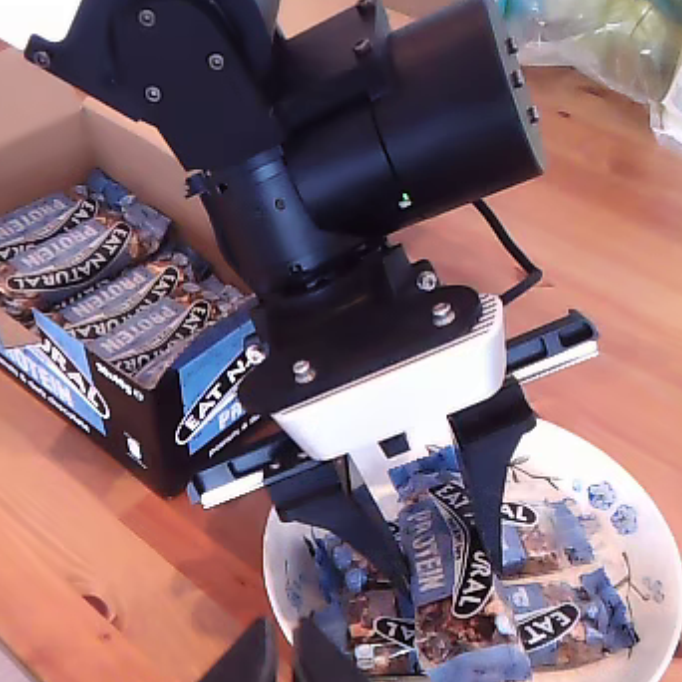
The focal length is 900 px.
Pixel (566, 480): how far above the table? 22 mm.
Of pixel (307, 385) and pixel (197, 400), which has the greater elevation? Pixel (307, 385).
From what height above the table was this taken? 393 mm.
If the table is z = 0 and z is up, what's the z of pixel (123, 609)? 0 mm.
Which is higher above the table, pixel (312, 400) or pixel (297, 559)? Pixel (312, 400).
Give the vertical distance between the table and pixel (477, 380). 204 mm.
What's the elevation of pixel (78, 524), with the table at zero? 0 mm.
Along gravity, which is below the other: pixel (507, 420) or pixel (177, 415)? Pixel (177, 415).
